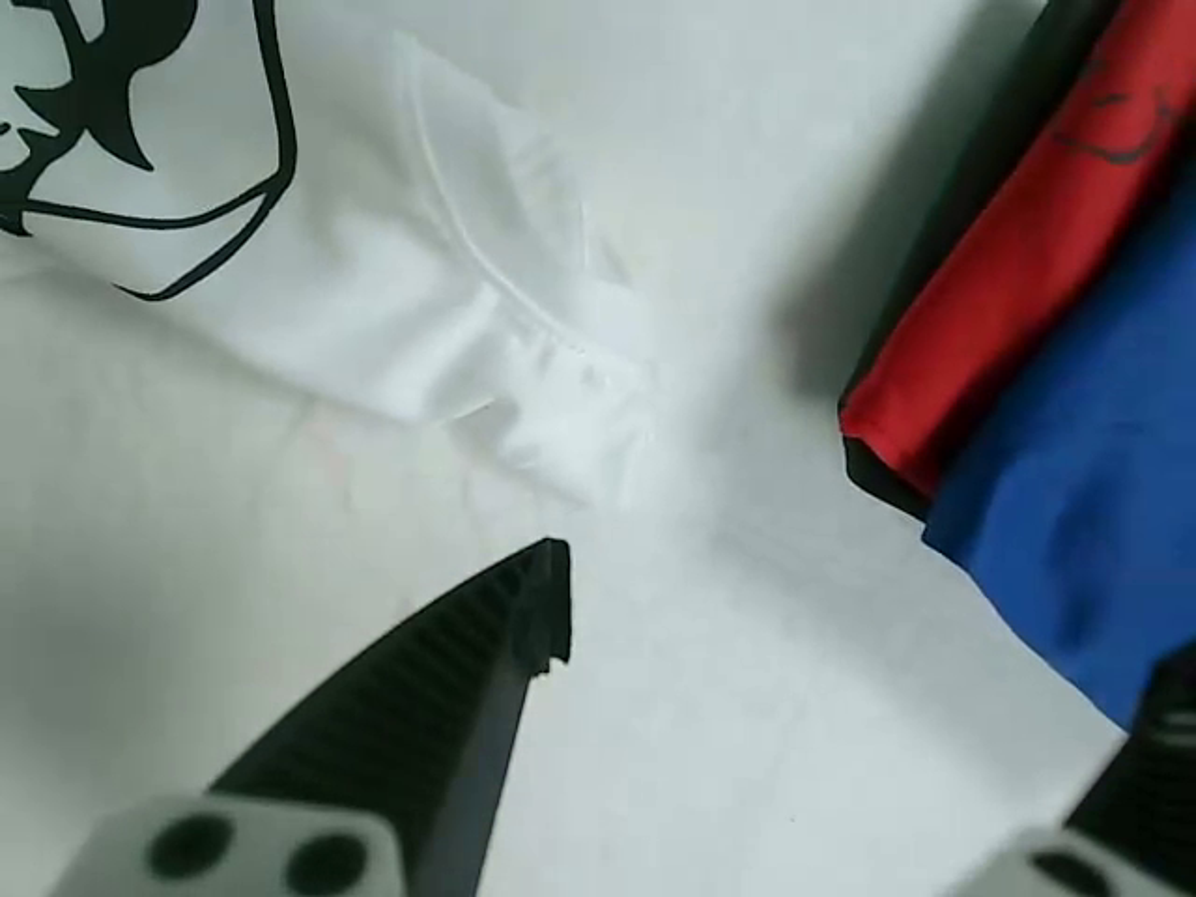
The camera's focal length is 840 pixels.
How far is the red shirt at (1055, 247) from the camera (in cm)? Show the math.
Real size ≈ 3.1 cm
Endpoints: (989, 200), (1094, 275)
Apparent size = √((1094 − 989)² + (275 − 200)²) = 129 px
Depth = focal length × real size ÷ apparent size = 840 × 3.1 ÷ 129 = 20.2 cm
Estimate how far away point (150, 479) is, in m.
0.245
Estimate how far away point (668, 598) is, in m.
0.261
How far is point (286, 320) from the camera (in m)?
0.240
